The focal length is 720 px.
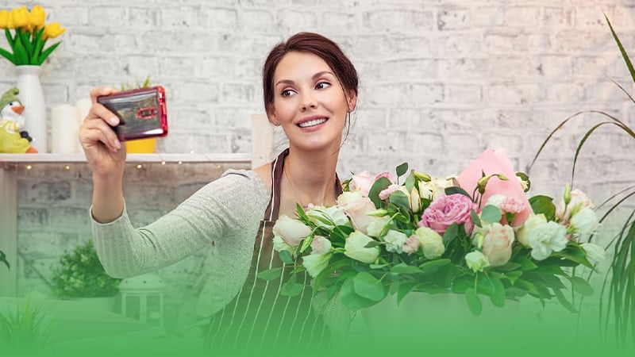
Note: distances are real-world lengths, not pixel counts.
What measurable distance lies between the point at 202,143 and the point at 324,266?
230 cm

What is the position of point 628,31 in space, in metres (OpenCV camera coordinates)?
(1.37, -0.65, 3.18)

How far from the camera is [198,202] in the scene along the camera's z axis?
141 cm

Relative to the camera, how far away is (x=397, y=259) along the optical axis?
2.61ft

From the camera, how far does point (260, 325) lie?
149 centimetres

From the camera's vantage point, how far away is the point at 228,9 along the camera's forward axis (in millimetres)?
3061

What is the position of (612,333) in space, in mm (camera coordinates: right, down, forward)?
(977, 514, 2385)

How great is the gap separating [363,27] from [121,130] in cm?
226

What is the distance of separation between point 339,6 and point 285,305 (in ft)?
6.26

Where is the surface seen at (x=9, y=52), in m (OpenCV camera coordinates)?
(-1.24, -0.51, 2.91)

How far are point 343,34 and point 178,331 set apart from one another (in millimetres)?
1406

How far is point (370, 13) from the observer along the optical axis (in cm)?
310

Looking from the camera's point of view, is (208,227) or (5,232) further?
(5,232)

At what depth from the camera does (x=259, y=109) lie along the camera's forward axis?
3055 mm

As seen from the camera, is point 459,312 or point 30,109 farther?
point 30,109

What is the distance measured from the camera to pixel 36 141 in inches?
112

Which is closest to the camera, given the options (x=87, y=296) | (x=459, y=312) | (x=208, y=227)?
(x=459, y=312)

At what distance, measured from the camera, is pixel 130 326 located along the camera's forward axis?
6.79 feet

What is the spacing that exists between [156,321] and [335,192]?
1.46m

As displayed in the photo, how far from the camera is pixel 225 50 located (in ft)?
10.0

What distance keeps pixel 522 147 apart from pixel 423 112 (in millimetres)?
461

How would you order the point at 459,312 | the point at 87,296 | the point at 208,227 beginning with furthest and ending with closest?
the point at 87,296, the point at 208,227, the point at 459,312
